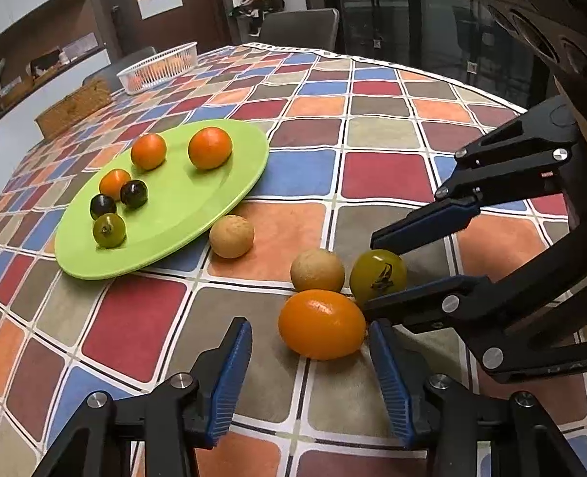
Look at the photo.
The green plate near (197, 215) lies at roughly 0.207 m from the camera.
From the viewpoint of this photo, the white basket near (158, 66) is 0.659 m away.
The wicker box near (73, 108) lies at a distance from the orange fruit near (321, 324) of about 0.979 m.
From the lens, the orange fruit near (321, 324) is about 0.116 m away.
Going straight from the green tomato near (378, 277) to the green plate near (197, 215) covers 0.136 m.
